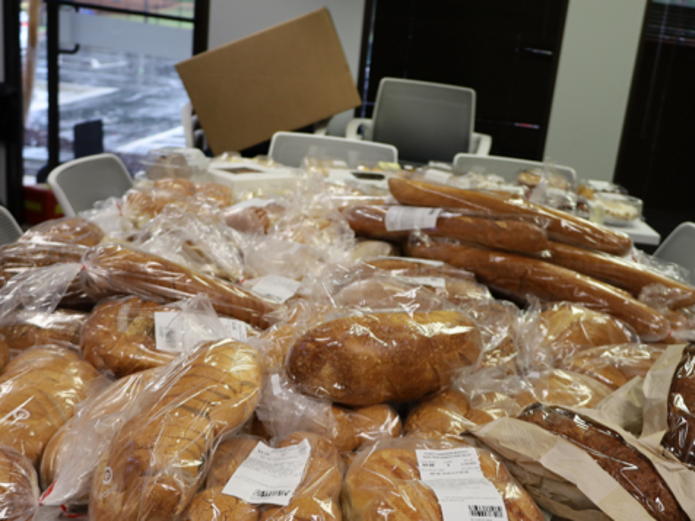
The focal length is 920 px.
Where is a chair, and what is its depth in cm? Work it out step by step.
Location: (422, 120)
Edge pixels: (349, 121), (491, 137)
Span in the image = √((491 − 349)² + (137 − 121)²) = 143 px
Real span ≈ 56.9 cm
Depth = focal length × real span / span in the image = 920 × 56.9 / 143 = 366.1 cm
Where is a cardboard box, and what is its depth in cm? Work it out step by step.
Location: (270, 82)
Edge pixels: (194, 108), (345, 56)
Span in the image = √((345 − 194)² + (108 − 56)²) = 160 px
Real span ≈ 53.8 cm
Depth = focal length × real span / span in the image = 920 × 53.8 / 160 = 309.4 cm
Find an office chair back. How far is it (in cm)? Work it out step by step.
Location: (329, 149)
Edge pixels: (270, 146), (397, 153)
Span in the image = √((397 − 270)² + (153 − 146)²) = 127 px
Real span ≈ 39.4 cm
Depth = focal length × real span / span in the image = 920 × 39.4 / 127 = 285.4 cm
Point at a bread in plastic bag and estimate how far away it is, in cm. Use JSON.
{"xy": [168, 448], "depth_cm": 111.2}
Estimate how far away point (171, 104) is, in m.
4.463
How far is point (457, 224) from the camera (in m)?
1.659
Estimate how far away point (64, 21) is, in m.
4.000
